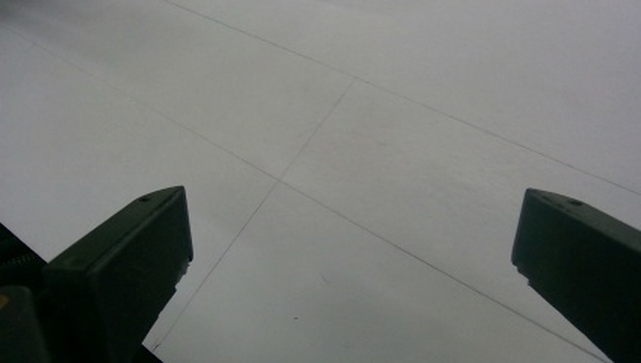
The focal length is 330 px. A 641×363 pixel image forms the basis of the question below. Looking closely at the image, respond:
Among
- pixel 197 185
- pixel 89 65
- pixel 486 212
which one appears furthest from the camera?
pixel 89 65

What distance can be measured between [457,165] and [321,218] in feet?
0.28

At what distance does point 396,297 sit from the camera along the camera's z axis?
164 millimetres

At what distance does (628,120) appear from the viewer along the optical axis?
0.20m

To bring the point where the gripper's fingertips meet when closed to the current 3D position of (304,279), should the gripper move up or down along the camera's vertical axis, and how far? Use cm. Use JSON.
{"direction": "down", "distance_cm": 4.5}

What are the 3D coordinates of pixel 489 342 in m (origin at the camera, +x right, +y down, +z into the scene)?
(0.079, 0.076, 0.153)

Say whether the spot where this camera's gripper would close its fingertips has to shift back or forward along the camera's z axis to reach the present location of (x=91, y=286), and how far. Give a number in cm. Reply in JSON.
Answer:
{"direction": "back", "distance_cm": 5.6}

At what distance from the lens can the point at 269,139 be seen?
0.693 feet

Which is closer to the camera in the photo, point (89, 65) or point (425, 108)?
point (425, 108)

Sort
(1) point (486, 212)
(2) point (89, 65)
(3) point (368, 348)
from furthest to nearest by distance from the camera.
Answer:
(2) point (89, 65), (1) point (486, 212), (3) point (368, 348)

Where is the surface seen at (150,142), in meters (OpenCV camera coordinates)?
(-0.112, -0.025, 0.217)

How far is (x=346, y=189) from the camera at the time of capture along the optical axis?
0.19 m

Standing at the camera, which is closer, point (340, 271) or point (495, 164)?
point (340, 271)

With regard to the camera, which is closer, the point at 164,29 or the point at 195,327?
the point at 195,327

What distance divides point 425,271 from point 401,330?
3.2 centimetres

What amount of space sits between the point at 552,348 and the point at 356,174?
126 mm

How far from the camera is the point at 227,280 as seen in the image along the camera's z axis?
0.571 ft

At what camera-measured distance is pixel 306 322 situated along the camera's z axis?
162 millimetres

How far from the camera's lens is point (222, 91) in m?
0.23

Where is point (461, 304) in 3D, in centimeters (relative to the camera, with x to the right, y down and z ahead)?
(7.0, 6.1, 16.1)

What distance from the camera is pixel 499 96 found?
21.4 cm

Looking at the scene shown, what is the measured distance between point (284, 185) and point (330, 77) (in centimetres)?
8.7

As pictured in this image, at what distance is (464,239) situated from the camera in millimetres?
174

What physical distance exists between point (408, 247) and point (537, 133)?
0.361 feet

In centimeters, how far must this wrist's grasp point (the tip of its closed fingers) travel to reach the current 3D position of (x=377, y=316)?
8.0

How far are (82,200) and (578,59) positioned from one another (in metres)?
0.34

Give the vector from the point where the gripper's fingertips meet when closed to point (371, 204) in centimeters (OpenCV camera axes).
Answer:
(2.0, 0.7, 7.5)
